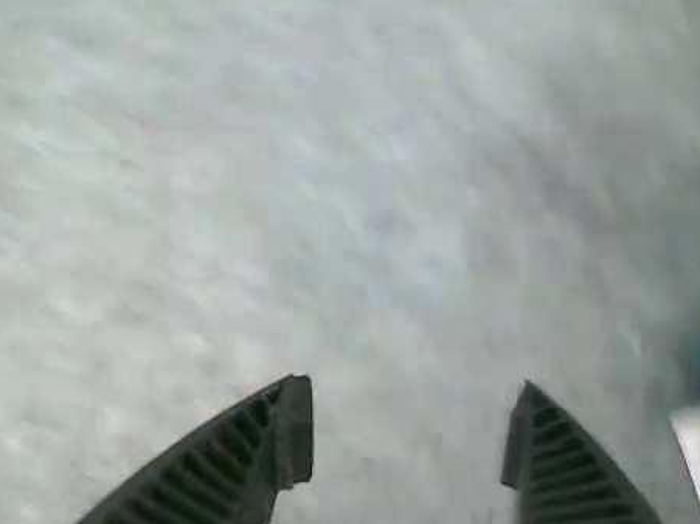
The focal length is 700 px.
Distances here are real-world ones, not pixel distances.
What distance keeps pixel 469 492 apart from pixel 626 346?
0.234 feet

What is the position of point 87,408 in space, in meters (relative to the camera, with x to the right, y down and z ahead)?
(-0.084, 0.047, 0.225)

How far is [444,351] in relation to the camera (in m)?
0.223

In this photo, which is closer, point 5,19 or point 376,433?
point 5,19

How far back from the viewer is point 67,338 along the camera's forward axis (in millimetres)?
219

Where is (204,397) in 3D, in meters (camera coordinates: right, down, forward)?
(-0.047, 0.044, 0.225)

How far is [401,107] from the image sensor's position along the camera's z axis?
0.676 feet

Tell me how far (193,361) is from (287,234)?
0.169 ft

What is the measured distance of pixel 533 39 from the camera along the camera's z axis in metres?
0.203

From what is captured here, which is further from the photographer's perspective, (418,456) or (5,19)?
(418,456)

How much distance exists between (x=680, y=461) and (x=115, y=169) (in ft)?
0.675

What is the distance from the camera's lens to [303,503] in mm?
235

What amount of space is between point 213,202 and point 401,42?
0.072 meters

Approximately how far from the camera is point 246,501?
3.97 inches

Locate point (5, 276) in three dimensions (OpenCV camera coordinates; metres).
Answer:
(-0.104, 0.005, 0.214)

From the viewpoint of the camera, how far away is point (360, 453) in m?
0.232

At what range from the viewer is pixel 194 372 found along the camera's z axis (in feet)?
0.733

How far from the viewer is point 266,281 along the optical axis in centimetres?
21.7

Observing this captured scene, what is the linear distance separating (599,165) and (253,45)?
0.108 meters

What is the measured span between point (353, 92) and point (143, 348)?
102 millimetres
